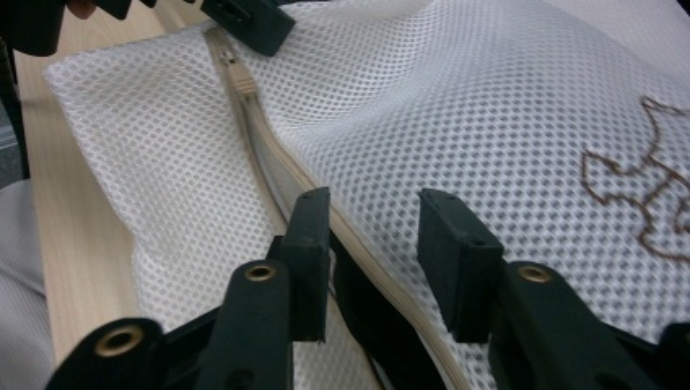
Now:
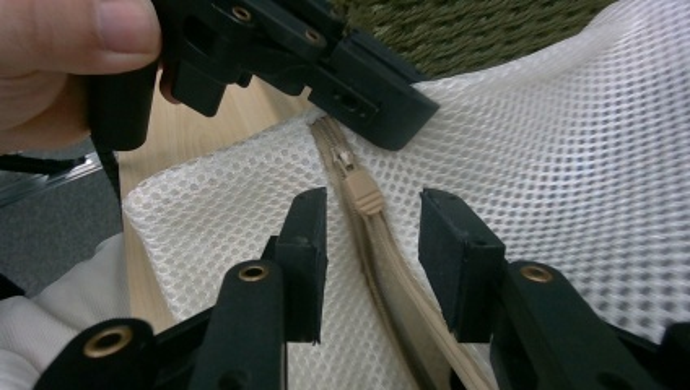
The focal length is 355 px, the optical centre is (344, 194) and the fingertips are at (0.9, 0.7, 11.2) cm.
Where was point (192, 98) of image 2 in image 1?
[106, 1]
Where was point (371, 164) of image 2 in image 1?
[250, 65]
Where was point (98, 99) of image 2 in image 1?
[14, 3]
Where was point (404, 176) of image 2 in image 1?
[274, 75]
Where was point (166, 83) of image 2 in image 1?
out of view
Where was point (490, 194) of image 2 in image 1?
[336, 92]
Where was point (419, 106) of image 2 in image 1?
[279, 18]
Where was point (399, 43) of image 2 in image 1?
out of view
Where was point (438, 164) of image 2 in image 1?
[298, 68]
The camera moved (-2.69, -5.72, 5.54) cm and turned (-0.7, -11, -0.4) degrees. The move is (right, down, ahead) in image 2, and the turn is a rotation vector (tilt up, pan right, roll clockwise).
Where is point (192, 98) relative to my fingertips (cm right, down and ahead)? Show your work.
Match in image 1: (106, 1)
Lens distortion: small
Without the rotation = (106, 1) rotated by (0.7, 11, 0.4) degrees = (195, 14)
Shift in y = 14 - 98 = -84 px
Pixels from centre = 14 - 194 = -180 px
Depth = (focal length * move down - pixels from centre * move ahead) / shift = (355 * (-5.72) - (-180) * 5.54) / (-84) = (-2030.6 - (-997.2)) / (-84) = -1033.4 / (-84) = 12.3 cm
Right of the camera = (x - centre x) * depth / focal length = (192 - 344) * 12.3 / 355 = -5.3 cm
Down from the camera = (y - centre y) * depth / focal length = (98 - 194) * 12.3 / 355 = -3.3 cm
Offset = (right, down, depth) - fingertips = (-5.3, -3.3, 12.3) - (0.9, 0.7, 11.2) = (-6.2, -4.0, 1.1) cm
Between the fingers? no
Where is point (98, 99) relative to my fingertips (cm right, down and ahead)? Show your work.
Match in image 1: (14, 3)
Lens distortion: small
Without the rotation = (14, 3) rotated by (0.7, 11, 0.4) degrees = (123, 22)
Shift in y = 22 - 99 = -77 px
Pixels from centre = 22 - 194 = -172 px
Depth = (focal length * move down - pixels from centre * move ahead) / shift = (355 * (-5.72) - (-172) * 5.54) / (-77) = (-2030.6 - (-952.88)) / (-77) = -1077.72 / (-77) = 14.0 cm
Right of the camera = (x - centre x) * depth / focal length = (98 - 344) * 14.0 / 355 = -9.7 cm
Down from the camera = (y - centre y) * depth / focal length = (99 - 194) * 14.0 / 355 = -3.7 cm
Offset = (right, down, depth) - fingertips = (-9.7, -3.7, 14.0) - (0.9, 0.7, 11.2) = (-10.6, -4.4, 2.8) cm
Between the fingers? no
